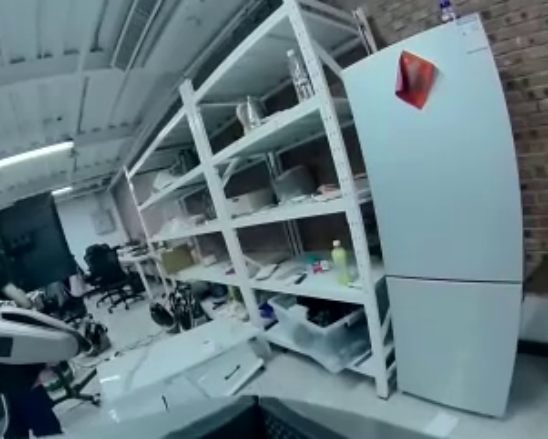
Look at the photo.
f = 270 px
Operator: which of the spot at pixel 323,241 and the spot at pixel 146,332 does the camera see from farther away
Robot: spot at pixel 146,332
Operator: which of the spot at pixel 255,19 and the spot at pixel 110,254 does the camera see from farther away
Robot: spot at pixel 110,254
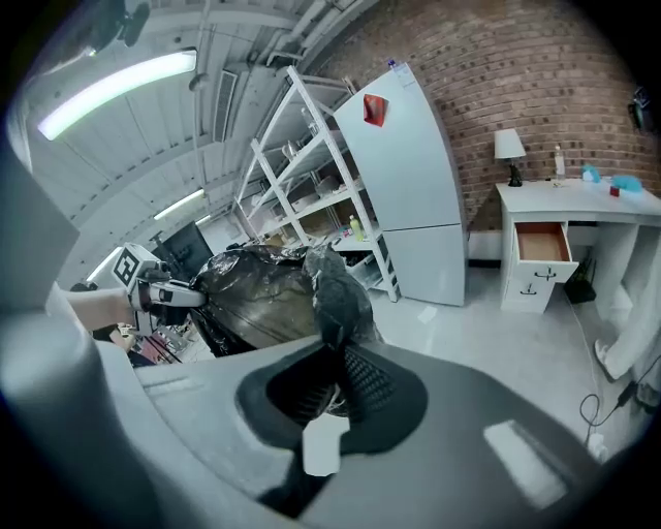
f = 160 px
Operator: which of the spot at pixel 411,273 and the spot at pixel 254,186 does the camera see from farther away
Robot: spot at pixel 254,186
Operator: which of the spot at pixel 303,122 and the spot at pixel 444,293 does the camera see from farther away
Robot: spot at pixel 303,122
